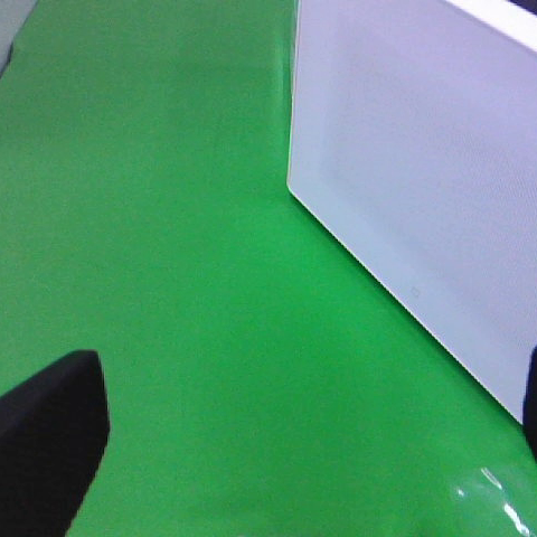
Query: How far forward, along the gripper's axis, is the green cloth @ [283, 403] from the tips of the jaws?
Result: 24.7cm.
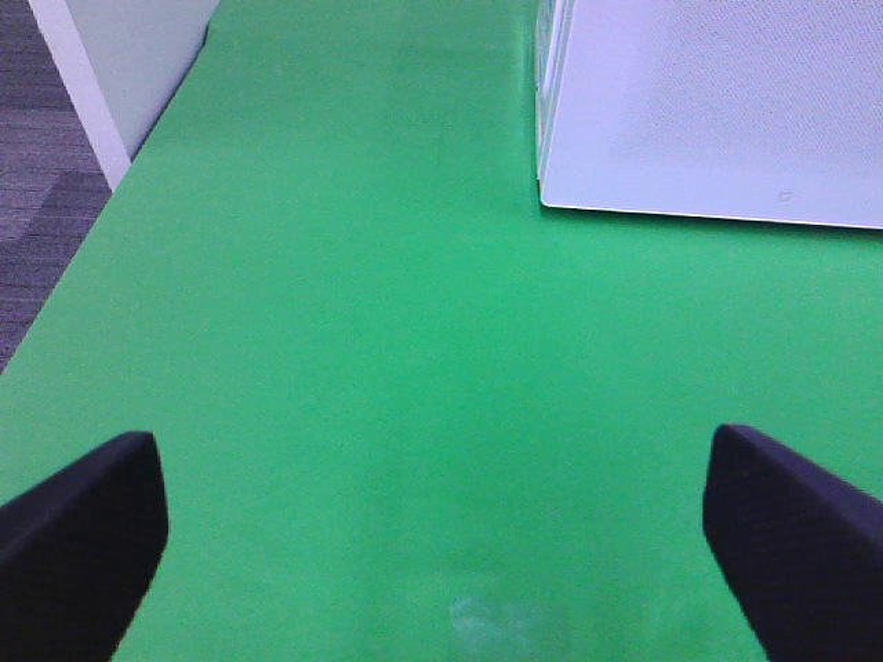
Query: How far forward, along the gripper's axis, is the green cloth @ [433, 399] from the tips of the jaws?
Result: 28.4cm.
